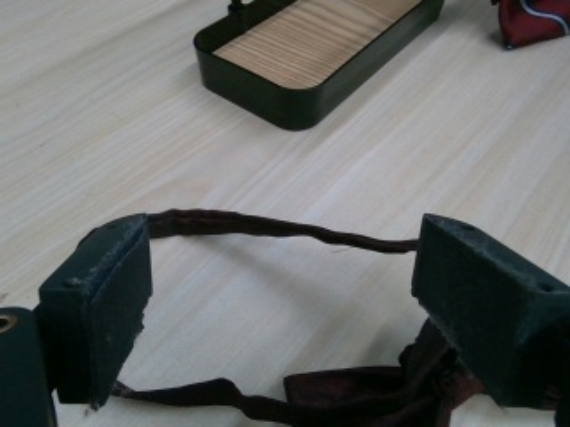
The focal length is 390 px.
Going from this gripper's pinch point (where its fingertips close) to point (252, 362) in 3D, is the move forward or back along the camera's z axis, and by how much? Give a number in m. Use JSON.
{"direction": "forward", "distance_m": 0.045}

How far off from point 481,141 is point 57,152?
256mm

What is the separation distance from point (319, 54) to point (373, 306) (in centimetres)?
18.3

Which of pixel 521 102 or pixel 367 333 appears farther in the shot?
pixel 521 102

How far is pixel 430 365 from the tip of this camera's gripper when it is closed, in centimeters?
5.6

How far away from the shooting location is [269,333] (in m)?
0.165

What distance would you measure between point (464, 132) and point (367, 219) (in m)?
0.094

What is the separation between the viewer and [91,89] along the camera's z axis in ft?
0.854

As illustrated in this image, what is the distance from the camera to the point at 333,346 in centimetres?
16.4

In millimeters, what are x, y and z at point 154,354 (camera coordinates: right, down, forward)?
(-55, 59, 157)

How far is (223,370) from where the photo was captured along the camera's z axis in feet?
0.509

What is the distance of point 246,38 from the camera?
0.924 feet

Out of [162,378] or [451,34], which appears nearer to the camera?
[162,378]

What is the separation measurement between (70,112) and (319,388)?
229mm

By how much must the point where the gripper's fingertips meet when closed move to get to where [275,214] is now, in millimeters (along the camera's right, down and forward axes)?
(-5, -6, 89)

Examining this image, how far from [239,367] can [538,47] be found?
313 mm

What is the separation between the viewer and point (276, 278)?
18.1 centimetres

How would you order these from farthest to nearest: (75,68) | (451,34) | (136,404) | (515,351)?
1. (451,34)
2. (75,68)
3. (136,404)
4. (515,351)

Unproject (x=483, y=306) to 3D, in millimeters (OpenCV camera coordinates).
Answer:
(39, 19, 81)

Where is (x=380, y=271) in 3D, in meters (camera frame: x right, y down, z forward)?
(0.044, 0.027, 0.185)

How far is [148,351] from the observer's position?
15.8 cm

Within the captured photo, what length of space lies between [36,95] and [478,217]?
29.2 centimetres

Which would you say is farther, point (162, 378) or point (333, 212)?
point (333, 212)

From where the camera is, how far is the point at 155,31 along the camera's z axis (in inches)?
12.14

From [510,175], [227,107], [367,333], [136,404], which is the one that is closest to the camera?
[136,404]

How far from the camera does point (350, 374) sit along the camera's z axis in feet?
0.493

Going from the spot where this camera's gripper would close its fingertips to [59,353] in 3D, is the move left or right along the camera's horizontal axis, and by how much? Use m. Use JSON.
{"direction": "left", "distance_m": 0.040}
